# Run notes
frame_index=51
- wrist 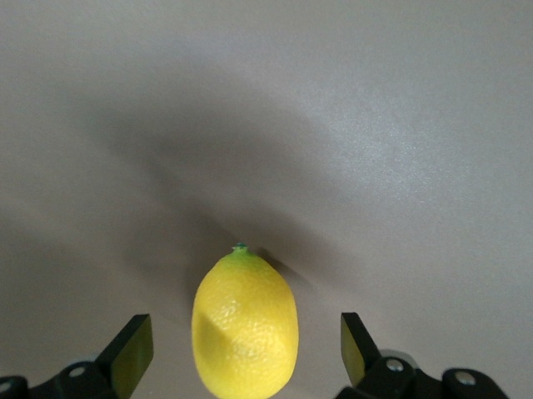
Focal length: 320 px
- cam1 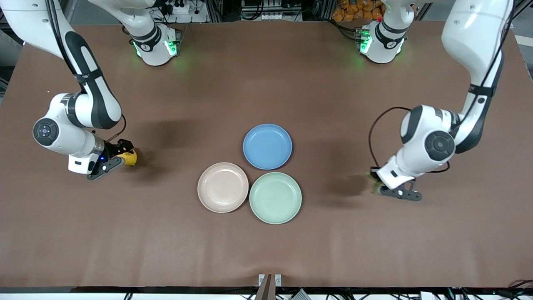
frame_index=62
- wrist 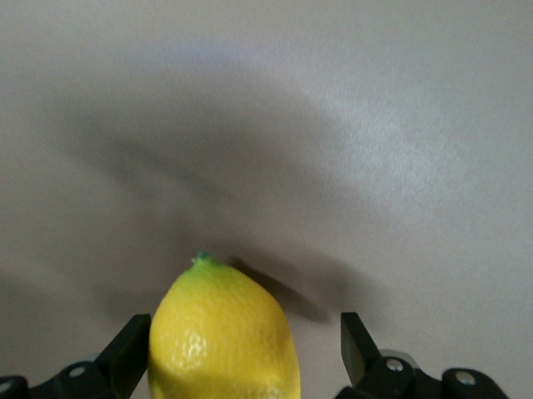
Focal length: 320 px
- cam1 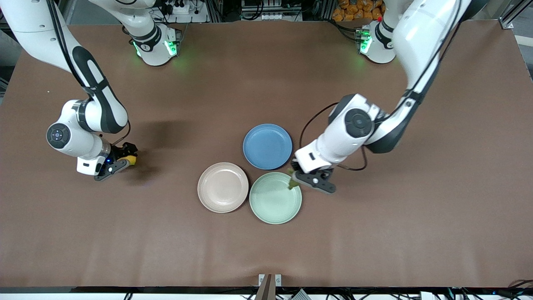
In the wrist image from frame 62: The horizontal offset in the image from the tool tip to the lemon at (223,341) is 0.005 m left.
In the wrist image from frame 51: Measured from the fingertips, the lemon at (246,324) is 0.006 m away.
